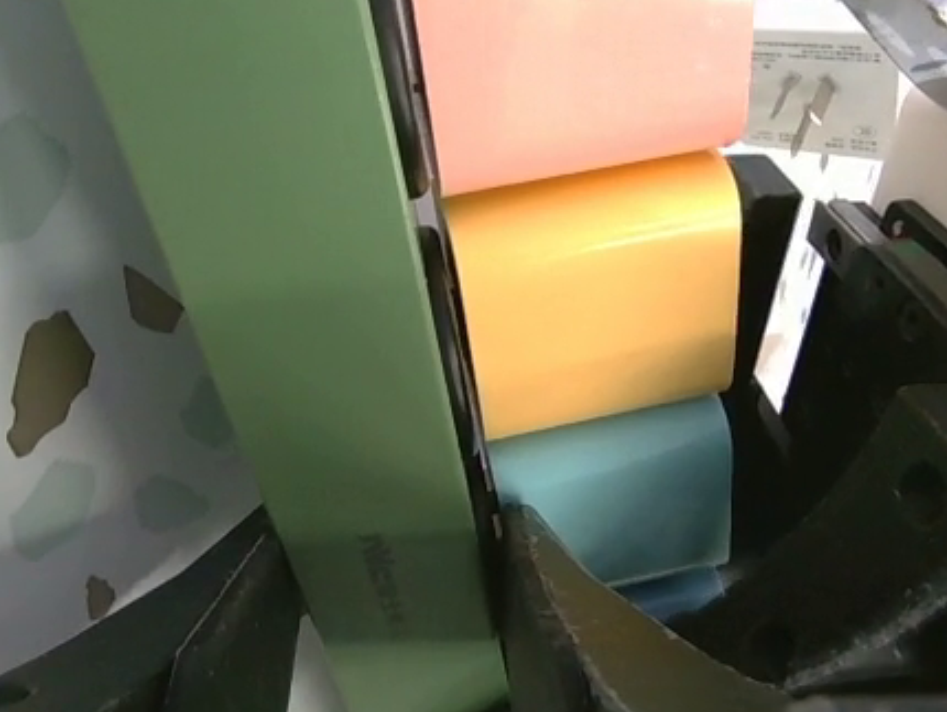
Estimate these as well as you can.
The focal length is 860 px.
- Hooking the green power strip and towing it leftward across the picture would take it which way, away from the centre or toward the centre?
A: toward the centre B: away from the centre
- B
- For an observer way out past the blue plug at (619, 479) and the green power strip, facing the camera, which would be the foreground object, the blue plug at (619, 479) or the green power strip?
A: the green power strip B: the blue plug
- B
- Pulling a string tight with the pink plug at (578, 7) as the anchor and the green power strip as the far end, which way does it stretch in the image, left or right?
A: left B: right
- A
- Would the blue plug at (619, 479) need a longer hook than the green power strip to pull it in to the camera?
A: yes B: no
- A
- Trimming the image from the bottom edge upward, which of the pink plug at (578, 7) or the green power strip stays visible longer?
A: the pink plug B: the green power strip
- A
